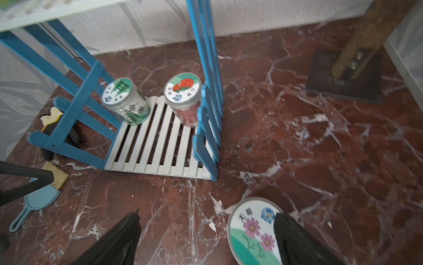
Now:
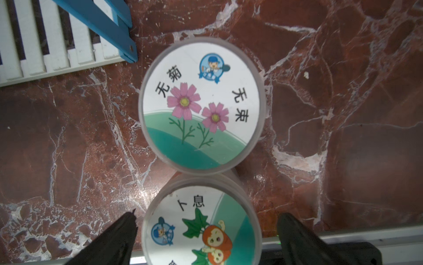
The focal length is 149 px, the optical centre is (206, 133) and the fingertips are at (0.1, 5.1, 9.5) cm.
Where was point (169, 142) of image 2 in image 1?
[241, 248]
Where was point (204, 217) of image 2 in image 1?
out of view
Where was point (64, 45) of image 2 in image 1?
[183, 164]
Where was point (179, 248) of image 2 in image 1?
out of view
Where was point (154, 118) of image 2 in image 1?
[235, 231]
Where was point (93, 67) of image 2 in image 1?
[192, 178]
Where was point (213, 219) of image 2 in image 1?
out of view
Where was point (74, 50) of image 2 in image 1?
[187, 168]
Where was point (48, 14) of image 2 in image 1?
[182, 149]
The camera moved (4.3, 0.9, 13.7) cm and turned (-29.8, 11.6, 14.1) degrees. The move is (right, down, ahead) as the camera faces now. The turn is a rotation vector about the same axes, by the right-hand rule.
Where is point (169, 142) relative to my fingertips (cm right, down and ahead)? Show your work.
In image 1: (241, 248)
Lens distortion: small
Without the rotation = (241, 248) rotated by (29.8, -11.6, -14.1) degrees = (219, 147)
Shift in x = 219 - 169 = 50 px
Pixels from centre = 219 - 206 = 13 px
Depth = (focal length * move right - pixels from centre * move ahead) / shift = (149 * 4.3 - 13 * 13.7) / 50 = (640.7 - 178.1) / 50 = 462.6 / 50 = 9.3 cm
Right of the camera = (x - centre x) * depth / focal length = (169 - 206) * 9.3 / 149 = -2.3 cm
Down from the camera = (y - centre y) * depth / focal length = (142 - 133) * 9.3 / 149 = 0.6 cm
From the fingertips = (right, down, depth) - fingertips = (-2.3, 0.6, 9.3) - (0.1, 5.1, 9.5) = (-2.4, -4.5, -0.2) cm
If I closed now, would that point be between the fingertips? no
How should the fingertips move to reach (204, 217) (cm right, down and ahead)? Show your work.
In image 1: out of view, so can't triangulate
Depth: about 10.2 cm
Right of the camera: about -0.1 cm
Down from the camera: about 5.3 cm
From the fingertips = (right, down, depth) - fingertips = (-0.1, 5.3, 10.2) - (0.1, 5.1, 9.5) = (-0.2, 0.2, 0.7) cm
If I closed now, would that point be between the fingertips? yes
